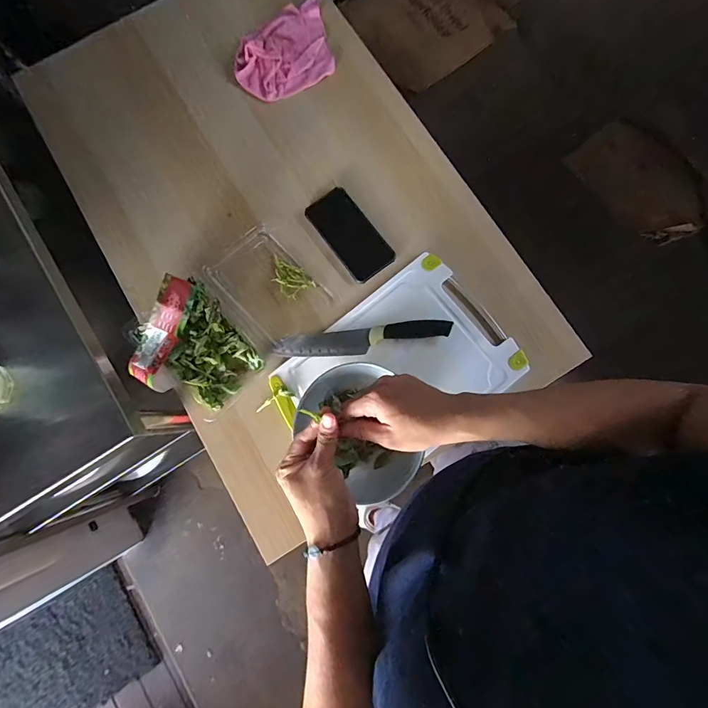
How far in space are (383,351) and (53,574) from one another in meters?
0.97

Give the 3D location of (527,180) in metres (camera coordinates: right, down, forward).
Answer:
(0.726, -0.723, 1.614)

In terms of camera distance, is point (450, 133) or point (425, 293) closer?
point (425, 293)

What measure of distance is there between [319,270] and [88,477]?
2.178 ft

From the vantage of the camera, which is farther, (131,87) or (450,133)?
(450,133)

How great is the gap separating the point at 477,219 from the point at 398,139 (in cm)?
20.5

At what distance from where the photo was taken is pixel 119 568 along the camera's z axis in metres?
1.35

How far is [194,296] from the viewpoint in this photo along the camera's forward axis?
1.996 ft

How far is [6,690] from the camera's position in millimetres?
1334

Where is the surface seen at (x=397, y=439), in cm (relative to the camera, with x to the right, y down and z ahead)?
(4.2, 8.1, 38.1)

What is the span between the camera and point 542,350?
629 millimetres

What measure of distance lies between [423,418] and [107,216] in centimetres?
65.7

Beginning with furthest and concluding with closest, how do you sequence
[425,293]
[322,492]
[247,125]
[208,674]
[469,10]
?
1. [469,10]
2. [208,674]
3. [247,125]
4. [425,293]
5. [322,492]

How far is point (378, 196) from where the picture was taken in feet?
2.22

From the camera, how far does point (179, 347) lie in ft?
2.05

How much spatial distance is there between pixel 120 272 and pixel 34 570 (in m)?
0.73

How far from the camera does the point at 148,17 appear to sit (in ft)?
2.47

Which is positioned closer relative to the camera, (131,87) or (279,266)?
(279,266)

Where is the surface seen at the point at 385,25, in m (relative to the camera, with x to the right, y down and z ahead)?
(0.138, -1.415, 1.652)

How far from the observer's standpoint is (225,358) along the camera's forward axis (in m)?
0.64

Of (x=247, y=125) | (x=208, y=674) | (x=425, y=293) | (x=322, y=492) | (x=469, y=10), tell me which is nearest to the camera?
(x=322, y=492)

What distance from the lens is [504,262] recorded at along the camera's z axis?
63.8 centimetres

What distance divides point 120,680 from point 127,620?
0.17 m
